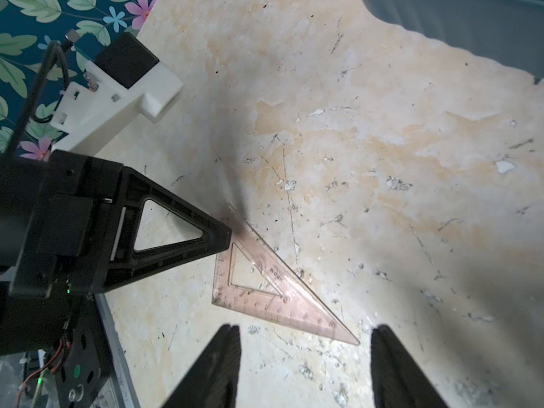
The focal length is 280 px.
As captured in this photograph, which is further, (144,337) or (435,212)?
(144,337)

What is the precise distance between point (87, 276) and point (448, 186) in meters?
0.193

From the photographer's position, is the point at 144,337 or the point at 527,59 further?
the point at 144,337

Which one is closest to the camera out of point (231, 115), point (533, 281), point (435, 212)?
point (533, 281)

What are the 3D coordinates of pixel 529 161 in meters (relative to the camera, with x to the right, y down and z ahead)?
(0.127, -0.019, 0.123)

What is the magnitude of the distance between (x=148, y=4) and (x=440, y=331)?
580mm

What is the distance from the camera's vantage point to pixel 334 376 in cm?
16.2

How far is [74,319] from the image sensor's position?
0.319 m

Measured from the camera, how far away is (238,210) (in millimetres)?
229

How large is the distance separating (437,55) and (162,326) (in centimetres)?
28.4

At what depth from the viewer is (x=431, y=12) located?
13.6 centimetres

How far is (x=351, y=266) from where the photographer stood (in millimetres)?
167

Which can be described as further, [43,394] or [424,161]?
[43,394]

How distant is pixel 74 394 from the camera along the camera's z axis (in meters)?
0.285

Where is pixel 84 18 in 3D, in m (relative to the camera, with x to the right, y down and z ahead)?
(-0.290, -0.272, 0.443)

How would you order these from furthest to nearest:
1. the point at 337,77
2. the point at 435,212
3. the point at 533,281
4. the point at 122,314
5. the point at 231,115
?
the point at 122,314 > the point at 231,115 > the point at 337,77 > the point at 435,212 > the point at 533,281

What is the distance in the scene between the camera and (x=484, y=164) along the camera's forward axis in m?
0.134

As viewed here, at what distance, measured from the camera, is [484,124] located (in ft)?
0.449

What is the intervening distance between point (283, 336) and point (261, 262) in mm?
48

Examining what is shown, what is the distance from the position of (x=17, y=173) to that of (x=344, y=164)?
0.182 meters

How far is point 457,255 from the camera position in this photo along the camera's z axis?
13.6 centimetres

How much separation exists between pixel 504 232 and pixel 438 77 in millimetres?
90

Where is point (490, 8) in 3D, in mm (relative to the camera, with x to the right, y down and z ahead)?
(93, -78, 104)
